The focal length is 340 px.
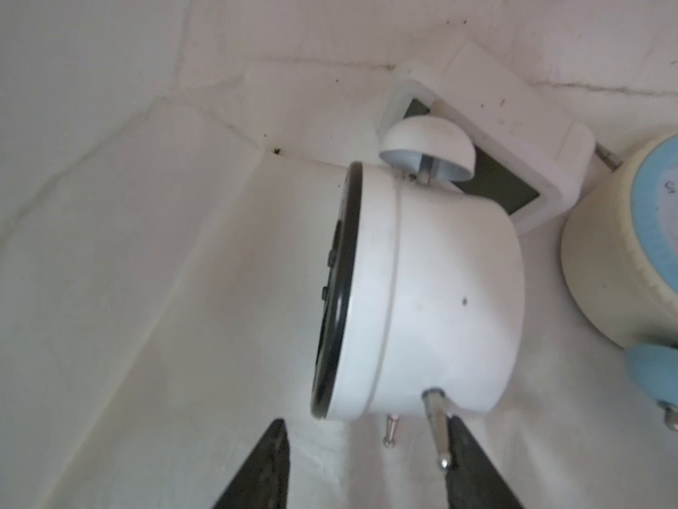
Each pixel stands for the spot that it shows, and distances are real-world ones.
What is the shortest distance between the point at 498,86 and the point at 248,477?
0.435 ft

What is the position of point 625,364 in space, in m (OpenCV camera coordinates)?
(0.110, 0.039, 0.122)

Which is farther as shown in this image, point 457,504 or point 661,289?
point 661,289

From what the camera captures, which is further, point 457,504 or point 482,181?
point 482,181

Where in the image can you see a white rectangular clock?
(498, 115)

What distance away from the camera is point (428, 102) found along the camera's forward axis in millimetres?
119

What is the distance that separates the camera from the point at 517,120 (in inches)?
4.36

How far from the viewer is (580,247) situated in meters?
0.139

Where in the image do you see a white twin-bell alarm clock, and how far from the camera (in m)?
(437, 298), 0.087 m

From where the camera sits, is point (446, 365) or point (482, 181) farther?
point (482, 181)

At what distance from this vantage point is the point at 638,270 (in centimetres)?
11.1

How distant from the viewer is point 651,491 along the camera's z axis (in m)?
0.118

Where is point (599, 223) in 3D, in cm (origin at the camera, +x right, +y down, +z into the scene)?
(10.5, -1.1, 12.8)

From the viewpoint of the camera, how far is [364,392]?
9.1cm

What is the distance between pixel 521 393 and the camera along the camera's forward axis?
0.456ft

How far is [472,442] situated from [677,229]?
11.5cm

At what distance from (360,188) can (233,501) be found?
73 millimetres

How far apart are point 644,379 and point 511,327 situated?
0.072 m

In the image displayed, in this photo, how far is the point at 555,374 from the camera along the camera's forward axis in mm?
143
